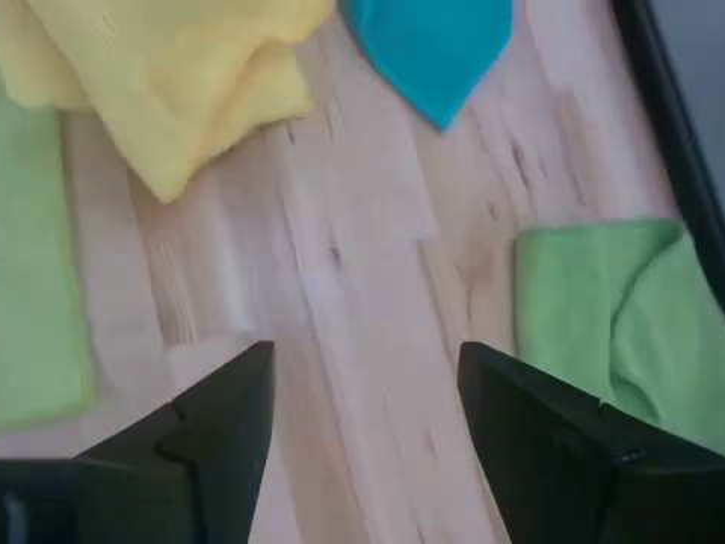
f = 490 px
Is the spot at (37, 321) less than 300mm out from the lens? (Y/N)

Y

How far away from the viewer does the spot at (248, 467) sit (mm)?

81

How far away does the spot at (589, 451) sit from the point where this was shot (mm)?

65

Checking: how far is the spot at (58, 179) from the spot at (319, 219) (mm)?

136

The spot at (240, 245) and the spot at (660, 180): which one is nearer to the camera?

spot at (240, 245)

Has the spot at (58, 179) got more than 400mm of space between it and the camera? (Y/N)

N

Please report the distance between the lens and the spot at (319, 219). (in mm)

282

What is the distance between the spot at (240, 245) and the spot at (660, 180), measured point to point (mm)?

341

